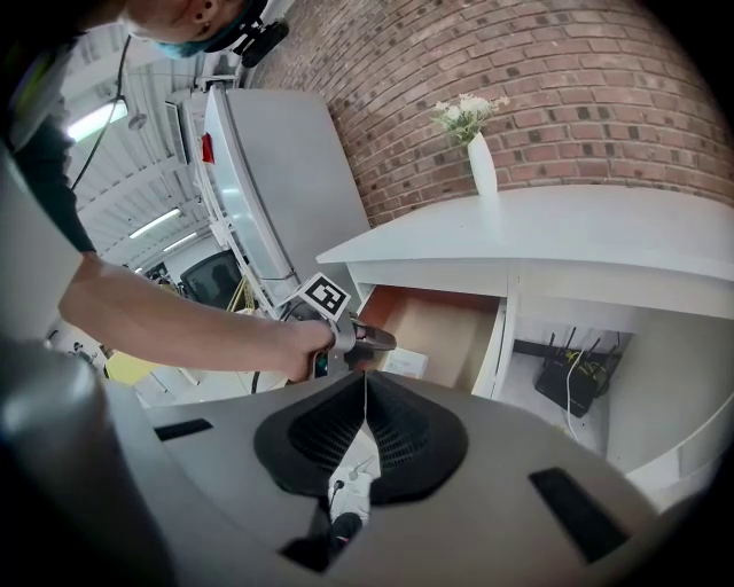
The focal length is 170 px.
Let me check the distance from the point at (427, 329) to the point at (280, 164). Measure in cm. Just the number. -> 76.5
Give the depth of the point at (411, 267) relative to the camera. Measure in cm. Just the number. -> 26.2
Say the depth of the point at (221, 171). Measure in cm. Just the number. -> 52.2
I need to know if the point at (307, 142) is closer than 30 cm to the camera. (Y/N) -> N
Compare the point at (447, 251) with the point at (280, 164): which one is closer to the camera? -> point at (447, 251)
Where along the depth axis is the point at (447, 135), counting from the camera? Measure in cm. Just the number. -> 48.9
What is the distance between the point at (411, 267) and the point at (447, 251), measured point to point? Measure in cm. Just the number. -> 10.9
Tell me the distance from the viewpoint to the point at (427, 329). Measure in cm. Just the number. -> 38.3
